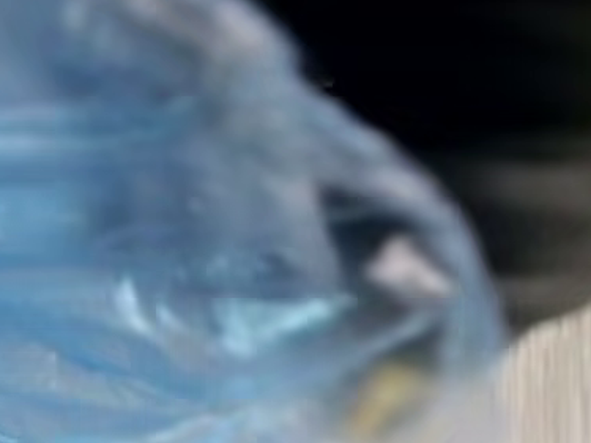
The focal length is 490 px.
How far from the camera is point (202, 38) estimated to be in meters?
0.090

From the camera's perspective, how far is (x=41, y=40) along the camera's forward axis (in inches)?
3.09

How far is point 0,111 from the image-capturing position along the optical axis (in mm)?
75

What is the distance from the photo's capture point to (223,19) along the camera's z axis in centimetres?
9.0

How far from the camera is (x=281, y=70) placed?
92mm

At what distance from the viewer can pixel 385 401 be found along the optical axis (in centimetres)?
12.2

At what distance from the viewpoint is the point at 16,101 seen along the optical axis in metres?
0.077

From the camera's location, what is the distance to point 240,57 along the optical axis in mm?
91

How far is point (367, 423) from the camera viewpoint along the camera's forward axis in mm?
126
